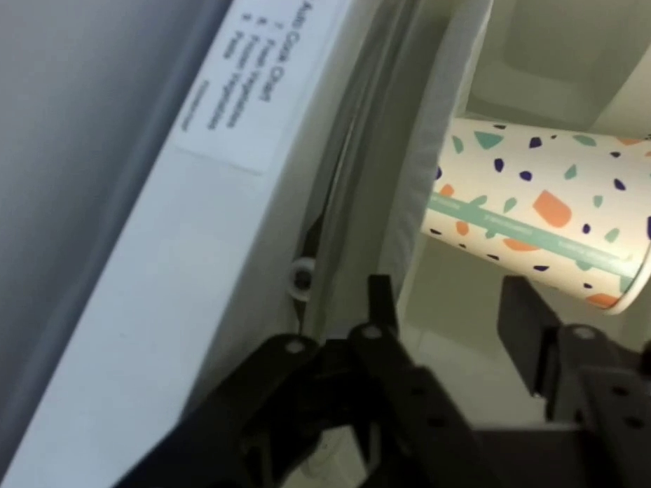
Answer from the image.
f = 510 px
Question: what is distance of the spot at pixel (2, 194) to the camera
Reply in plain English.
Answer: The photo places the spot at pixel (2, 194) at a depth of 10.5 centimetres.

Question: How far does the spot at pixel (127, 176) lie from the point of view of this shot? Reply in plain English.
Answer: The distance from the camera to the spot at pixel (127, 176) comes out to 14.0 centimetres.

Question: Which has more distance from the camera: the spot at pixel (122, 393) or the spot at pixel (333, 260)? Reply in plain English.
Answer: In this photo, of the spot at pixel (333, 260) and the spot at pixel (122, 393), the more distant one is the spot at pixel (333, 260).

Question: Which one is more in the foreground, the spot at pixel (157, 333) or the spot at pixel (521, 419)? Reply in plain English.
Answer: Comparing the spot at pixel (157, 333) with the spot at pixel (521, 419), the nearer to the camera is the spot at pixel (157, 333).

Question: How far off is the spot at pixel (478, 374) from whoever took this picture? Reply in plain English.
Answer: In camera coordinates, the spot at pixel (478, 374) has a depth of 40.0 centimetres.

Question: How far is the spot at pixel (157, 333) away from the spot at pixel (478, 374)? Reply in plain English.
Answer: The Euclidean distance from the spot at pixel (157, 333) to the spot at pixel (478, 374) measures 34.1 centimetres.

